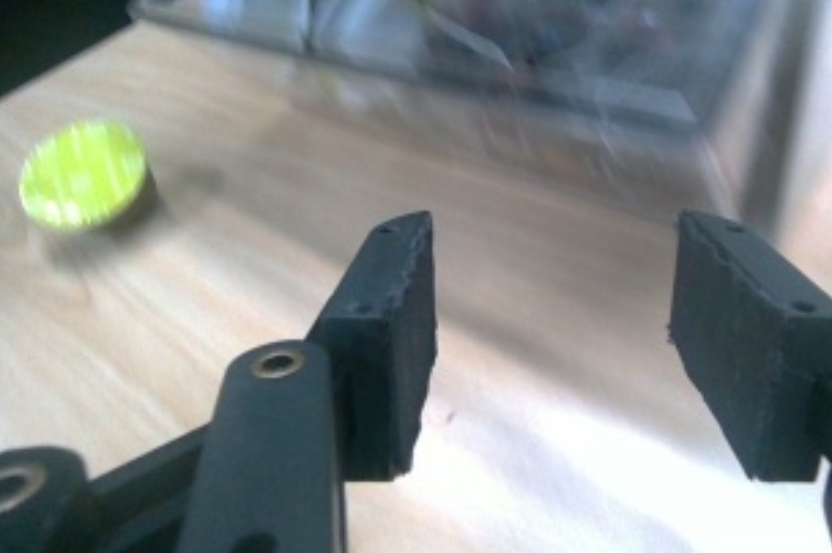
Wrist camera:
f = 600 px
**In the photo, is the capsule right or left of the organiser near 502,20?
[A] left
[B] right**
[A]

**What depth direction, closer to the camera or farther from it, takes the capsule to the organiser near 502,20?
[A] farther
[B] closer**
[B]

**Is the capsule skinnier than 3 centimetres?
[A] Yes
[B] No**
[B]

